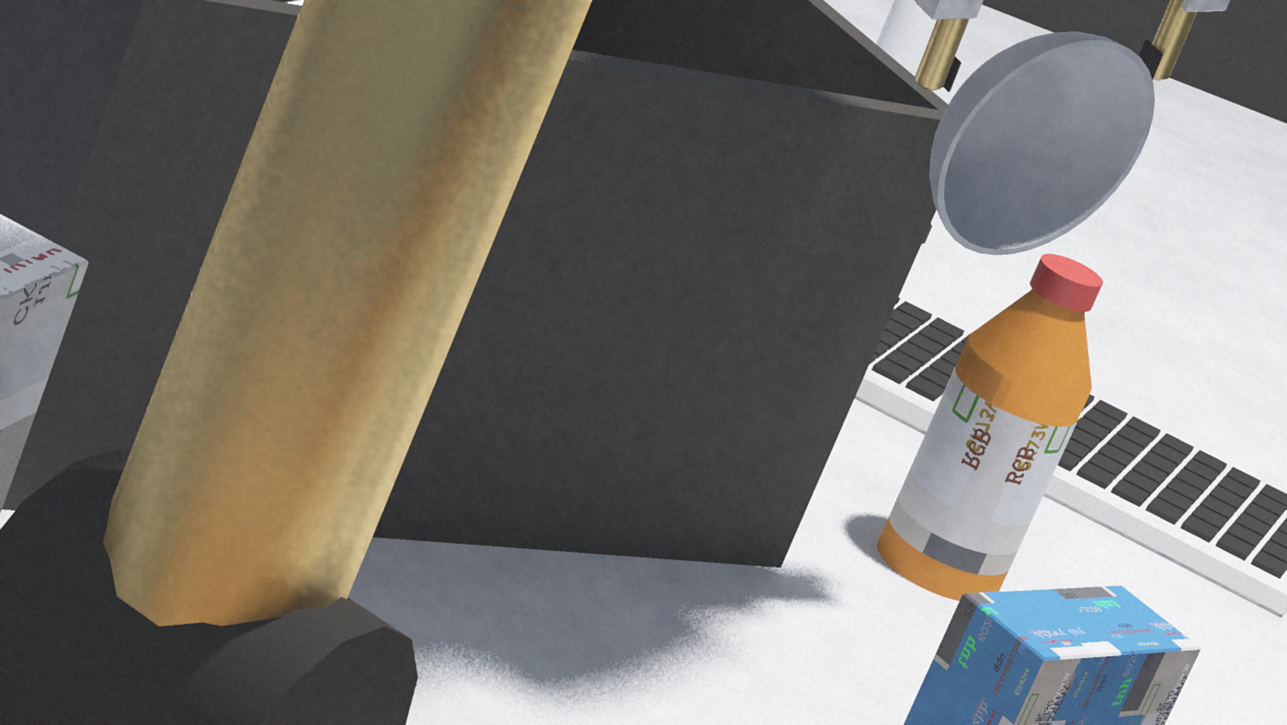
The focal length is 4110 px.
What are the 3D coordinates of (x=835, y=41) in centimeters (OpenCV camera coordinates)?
(8.4, -14.0, 179.5)

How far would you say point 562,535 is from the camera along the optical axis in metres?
1.736

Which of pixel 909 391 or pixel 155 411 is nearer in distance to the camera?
pixel 155 411

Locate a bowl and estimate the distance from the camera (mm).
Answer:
(1039, 140), 1722 mm

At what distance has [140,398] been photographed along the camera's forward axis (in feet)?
5.211

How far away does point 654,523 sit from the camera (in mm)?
1759

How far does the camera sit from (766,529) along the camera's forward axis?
5.887ft

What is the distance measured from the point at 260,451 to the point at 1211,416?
1055mm

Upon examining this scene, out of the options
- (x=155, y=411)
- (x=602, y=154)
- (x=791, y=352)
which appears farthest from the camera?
(x=791, y=352)

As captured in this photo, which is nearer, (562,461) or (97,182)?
(97,182)

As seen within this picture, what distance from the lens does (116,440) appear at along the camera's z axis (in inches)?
62.71

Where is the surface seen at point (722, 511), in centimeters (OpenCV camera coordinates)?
(3.4, 6.4, 177.5)

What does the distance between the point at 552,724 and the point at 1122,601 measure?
10.97 inches

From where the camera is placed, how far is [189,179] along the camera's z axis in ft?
5.078

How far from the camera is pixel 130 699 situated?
1260 millimetres

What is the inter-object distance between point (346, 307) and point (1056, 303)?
0.646m

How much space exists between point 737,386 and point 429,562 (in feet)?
0.519

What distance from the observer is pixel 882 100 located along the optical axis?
5.631ft
